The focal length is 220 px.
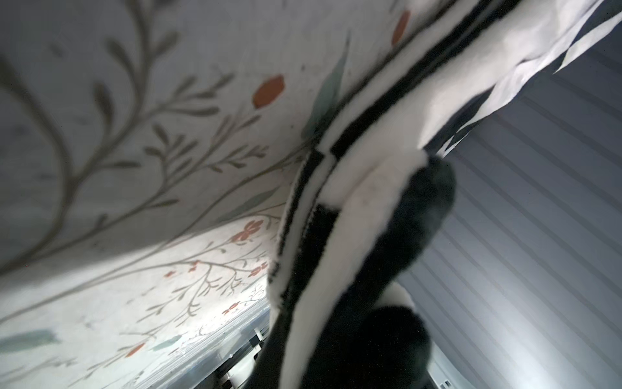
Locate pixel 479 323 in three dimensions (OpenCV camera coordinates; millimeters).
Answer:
(487, 350, 626)

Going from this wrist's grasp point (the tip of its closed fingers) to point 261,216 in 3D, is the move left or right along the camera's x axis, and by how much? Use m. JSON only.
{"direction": "left", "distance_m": 0.022}

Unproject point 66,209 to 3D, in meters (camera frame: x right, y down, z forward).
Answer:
(-0.047, 0.003, 0.041)

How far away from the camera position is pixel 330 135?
0.07 metres

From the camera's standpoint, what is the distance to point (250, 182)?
75 mm

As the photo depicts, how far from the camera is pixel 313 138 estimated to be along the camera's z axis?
0.267ft

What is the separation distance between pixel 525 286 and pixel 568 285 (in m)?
0.07

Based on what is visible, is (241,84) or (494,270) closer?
(241,84)

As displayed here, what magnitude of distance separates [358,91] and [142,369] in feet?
0.70

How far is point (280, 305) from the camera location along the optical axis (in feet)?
0.27

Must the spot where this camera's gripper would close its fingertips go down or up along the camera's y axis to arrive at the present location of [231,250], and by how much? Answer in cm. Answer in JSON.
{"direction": "up", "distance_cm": 2.5}

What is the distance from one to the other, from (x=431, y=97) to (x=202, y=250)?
3.71 inches

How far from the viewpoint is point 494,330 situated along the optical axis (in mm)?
606

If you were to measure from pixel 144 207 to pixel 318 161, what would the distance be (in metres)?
0.05

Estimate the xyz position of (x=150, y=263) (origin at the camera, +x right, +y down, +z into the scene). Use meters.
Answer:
(-0.052, 0.021, 0.071)

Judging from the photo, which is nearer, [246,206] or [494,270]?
[246,206]

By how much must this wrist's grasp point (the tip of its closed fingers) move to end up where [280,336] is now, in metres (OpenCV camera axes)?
(-0.010, -0.006, -0.023)

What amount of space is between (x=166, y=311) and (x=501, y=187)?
0.71 m

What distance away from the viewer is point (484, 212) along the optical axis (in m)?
0.58

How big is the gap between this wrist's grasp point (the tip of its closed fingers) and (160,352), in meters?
0.13

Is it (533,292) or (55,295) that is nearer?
(55,295)

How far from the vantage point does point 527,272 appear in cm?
54.5

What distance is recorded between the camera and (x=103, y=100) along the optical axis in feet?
0.11

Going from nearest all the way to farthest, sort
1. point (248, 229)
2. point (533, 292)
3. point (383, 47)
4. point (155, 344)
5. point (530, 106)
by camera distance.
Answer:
1. point (383, 47)
2. point (248, 229)
3. point (155, 344)
4. point (530, 106)
5. point (533, 292)

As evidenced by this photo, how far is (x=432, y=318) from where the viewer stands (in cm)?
70.2

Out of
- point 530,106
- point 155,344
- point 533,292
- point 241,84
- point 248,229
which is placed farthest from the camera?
point 533,292
